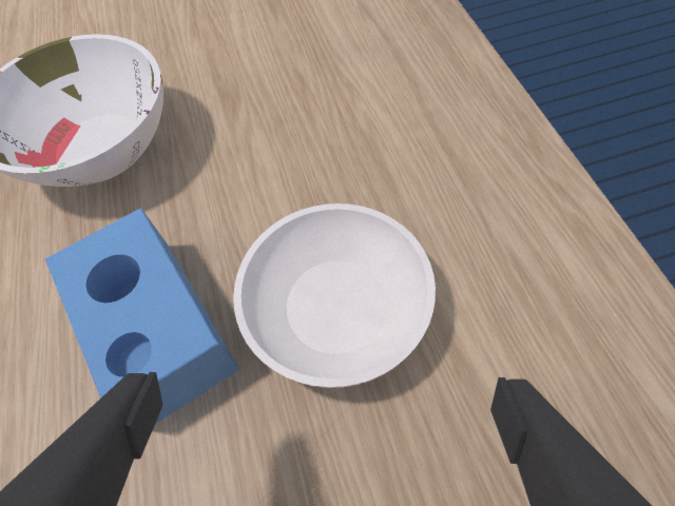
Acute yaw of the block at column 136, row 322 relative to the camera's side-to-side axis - 56 deg
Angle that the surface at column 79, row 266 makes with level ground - 0 deg
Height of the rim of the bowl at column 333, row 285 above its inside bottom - 20 mm
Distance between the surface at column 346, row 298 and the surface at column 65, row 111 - 202 mm
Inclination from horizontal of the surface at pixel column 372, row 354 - 41 deg
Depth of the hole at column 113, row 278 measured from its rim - 23 mm
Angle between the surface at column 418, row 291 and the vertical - 33 deg
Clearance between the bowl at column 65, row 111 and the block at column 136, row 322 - 34 mm
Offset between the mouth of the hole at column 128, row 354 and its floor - 9 mm
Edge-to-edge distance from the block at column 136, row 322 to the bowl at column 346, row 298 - 9 mm
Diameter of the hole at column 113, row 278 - 22 mm
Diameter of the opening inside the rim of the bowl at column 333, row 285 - 77 mm
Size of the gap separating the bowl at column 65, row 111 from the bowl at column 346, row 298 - 80 mm
